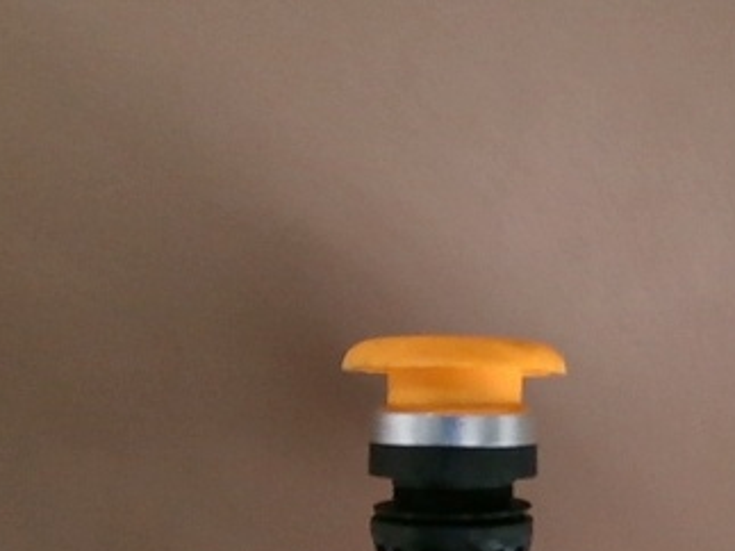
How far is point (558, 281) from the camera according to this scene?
1.203 ft

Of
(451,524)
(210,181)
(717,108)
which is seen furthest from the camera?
(210,181)

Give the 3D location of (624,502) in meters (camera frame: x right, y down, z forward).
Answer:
(0.112, 0.099, 0.367)

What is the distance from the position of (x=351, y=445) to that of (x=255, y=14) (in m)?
0.181

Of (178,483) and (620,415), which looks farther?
(178,483)

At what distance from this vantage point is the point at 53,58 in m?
0.390

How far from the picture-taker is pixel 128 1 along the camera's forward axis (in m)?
0.385

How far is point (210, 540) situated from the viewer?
39.1cm

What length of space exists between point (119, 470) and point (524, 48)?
0.811 feet

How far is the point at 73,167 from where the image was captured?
1.282ft

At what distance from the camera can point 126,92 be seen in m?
0.386

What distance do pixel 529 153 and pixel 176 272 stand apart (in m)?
0.155

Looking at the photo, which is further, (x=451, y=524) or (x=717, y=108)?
(x=717, y=108)

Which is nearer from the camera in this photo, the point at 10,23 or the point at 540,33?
the point at 540,33

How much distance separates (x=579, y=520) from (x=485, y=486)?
24.9 centimetres

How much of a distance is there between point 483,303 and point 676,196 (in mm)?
93

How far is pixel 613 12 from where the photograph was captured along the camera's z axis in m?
0.360

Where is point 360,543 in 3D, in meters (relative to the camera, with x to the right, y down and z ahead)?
(-0.003, 0.117, 0.383)

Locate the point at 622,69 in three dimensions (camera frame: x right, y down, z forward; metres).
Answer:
(0.105, -0.085, 0.360)

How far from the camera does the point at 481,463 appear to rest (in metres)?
0.143

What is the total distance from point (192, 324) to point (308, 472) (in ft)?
0.261

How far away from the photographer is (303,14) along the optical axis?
1.233 ft

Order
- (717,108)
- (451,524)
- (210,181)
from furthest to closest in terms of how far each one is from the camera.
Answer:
(210,181) > (717,108) > (451,524)
